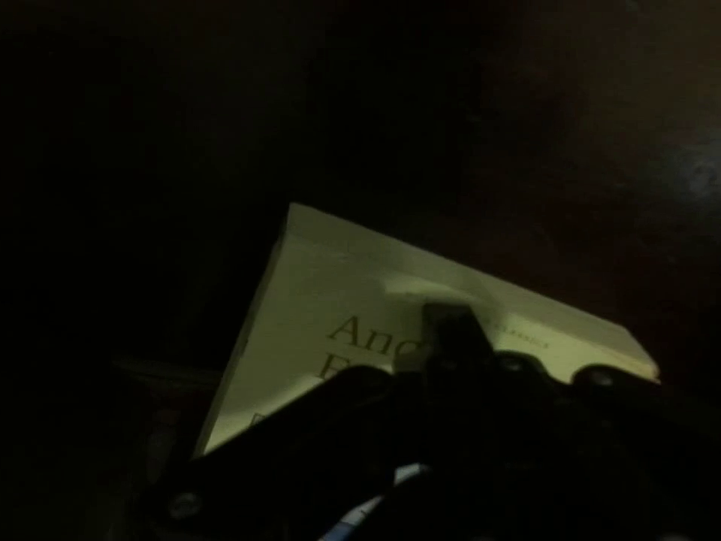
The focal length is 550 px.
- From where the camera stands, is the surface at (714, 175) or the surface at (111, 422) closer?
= surface at (714, 175)
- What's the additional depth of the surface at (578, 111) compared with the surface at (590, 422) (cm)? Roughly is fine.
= 5
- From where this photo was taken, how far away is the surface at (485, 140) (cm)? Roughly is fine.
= 15
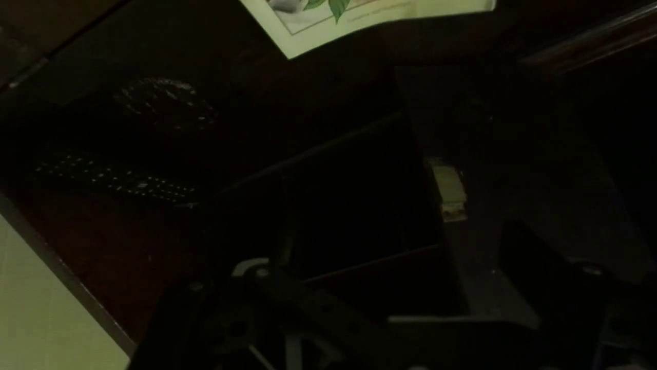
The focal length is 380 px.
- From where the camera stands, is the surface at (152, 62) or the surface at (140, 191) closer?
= surface at (152, 62)
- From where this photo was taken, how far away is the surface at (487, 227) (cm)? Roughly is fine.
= 25
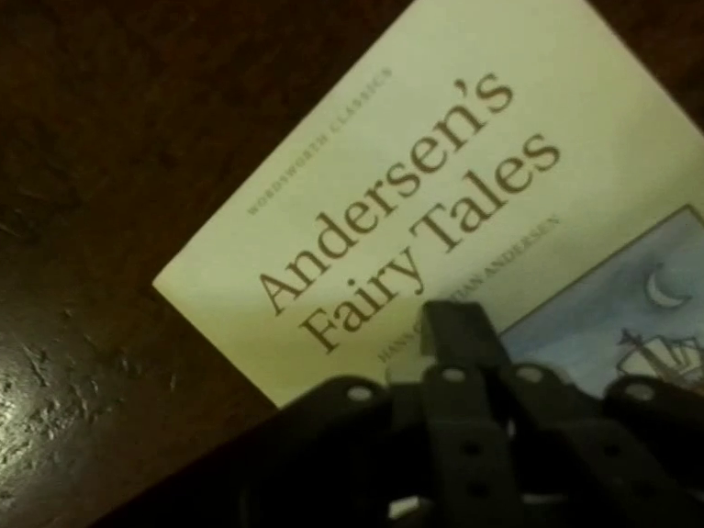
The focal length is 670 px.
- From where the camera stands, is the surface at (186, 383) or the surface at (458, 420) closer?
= surface at (458, 420)
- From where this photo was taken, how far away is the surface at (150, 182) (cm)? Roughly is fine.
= 18
